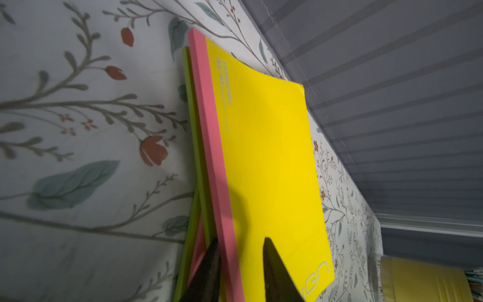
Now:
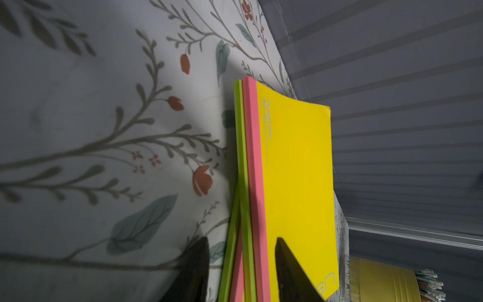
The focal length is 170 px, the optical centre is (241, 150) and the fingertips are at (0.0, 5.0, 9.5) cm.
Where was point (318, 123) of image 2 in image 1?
[291, 100]
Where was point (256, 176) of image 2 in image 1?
[210, 136]
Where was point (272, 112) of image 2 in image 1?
[231, 77]
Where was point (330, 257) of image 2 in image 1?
[321, 244]
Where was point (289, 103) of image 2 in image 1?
[253, 74]
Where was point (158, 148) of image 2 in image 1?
[93, 113]
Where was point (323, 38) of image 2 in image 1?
[307, 12]
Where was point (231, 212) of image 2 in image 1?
[194, 187]
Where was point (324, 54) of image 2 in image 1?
[312, 29]
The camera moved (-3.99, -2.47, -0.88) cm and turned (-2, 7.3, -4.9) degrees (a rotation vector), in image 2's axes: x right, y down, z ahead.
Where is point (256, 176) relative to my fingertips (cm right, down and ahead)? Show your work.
Match in image 1: (210, 136)
Lens distortion: small
Without the rotation = (210, 136) rotated by (2, -7.3, 4.9) degrees = (188, 126)
Shift in x = 188 - 256 = -68 px
Pixels from centre = 188 - 241 = -53 px
Depth = (focal length · move right - pixels from centre · move ahead) / shift = (170 · (-3.99) - (-53) · (-0.88)) / (-68) = (-678.3 - 46.64) / (-68) = -724.94 / (-68) = 10.7 cm
Right of the camera = (x - centre x) · depth / focal length = (256 - 241) · 10.7 / 170 = 0.9 cm
Down from the camera = (y - centre y) · depth / focal length = (176 - 150) · 10.7 / 170 = 1.6 cm
From the fingertips = (right, down, depth) - fingertips = (0.9, 1.6, 10.7) - (0.0, 5.0, 9.5) = (0.9, -3.4, 1.2) cm
Would the fingertips close on that exact spot? no
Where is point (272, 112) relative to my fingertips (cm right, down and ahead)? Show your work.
Match in image 1: (231, 77)
Lens distortion: small
Without the rotation = (231, 77) rotated by (2, -7.3, 4.9) degrees = (215, 67)
Shift in x = 215 - 272 = -57 px
Pixels from centre = 215 - 241 = -26 px
Depth = (focal length · move right - pixels from centre · move ahead) / shift = (170 · (-3.99) - (-26) · (-0.88)) / (-57) = (-678.3 - 22.88) / (-57) = -701.18 / (-57) = 12.3 cm
Right of the camera ≈ 2.3 cm
Down from the camera ≈ -2.6 cm
From the fingertips = (right, down, depth) - fingertips = (2.3, -2.6, 12.3) - (0.0, 5.0, 9.5) = (2.3, -7.6, 2.8) cm
Would the fingertips close on that exact spot? no
